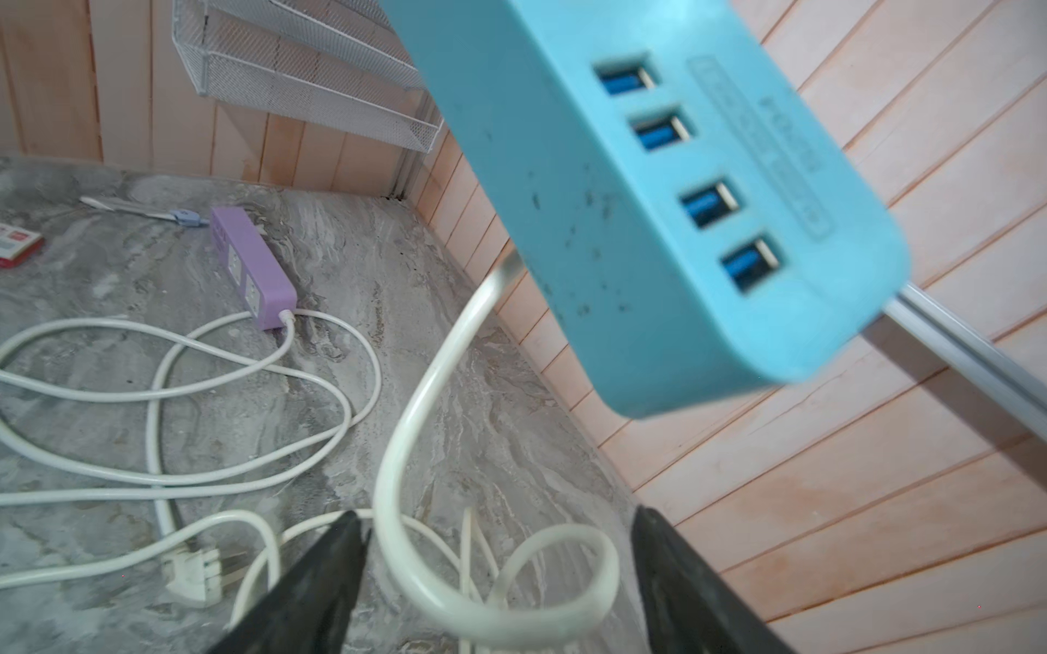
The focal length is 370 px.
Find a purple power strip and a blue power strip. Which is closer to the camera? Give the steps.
Purple power strip: at (263, 284), depth ≈ 38.2 cm
Blue power strip: at (710, 243), depth ≈ 5.2 cm
Comparison: 5.2 < 38.2
Closer to the camera: blue power strip
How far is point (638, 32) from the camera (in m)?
0.064
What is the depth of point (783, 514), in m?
0.460
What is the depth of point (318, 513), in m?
0.323
